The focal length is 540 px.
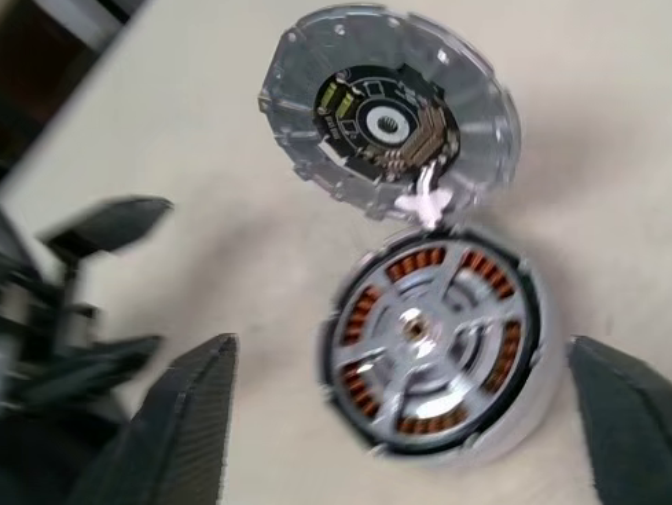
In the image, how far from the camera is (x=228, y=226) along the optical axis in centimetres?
32.6

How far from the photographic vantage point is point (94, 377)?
231 millimetres

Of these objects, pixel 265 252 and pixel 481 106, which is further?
pixel 265 252

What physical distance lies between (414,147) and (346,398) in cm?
9.2

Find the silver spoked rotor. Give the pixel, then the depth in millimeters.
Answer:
[430, 340], 184 millimeters

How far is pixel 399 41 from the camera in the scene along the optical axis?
16.6cm

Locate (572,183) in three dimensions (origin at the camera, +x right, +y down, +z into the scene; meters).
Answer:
(0.090, -0.026, 0.206)

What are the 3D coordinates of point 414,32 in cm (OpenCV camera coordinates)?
(2.3, -6.5, 16.1)

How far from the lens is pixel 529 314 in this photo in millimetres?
173

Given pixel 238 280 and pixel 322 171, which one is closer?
pixel 322 171

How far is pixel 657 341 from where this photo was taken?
0.548ft

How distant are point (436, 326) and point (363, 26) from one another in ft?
0.326

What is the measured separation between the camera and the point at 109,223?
282 mm

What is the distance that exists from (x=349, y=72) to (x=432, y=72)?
0.028m

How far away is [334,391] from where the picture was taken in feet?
0.645

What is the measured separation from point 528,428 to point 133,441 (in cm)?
13.8

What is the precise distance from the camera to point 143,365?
235 millimetres

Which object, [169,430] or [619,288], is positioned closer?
[169,430]
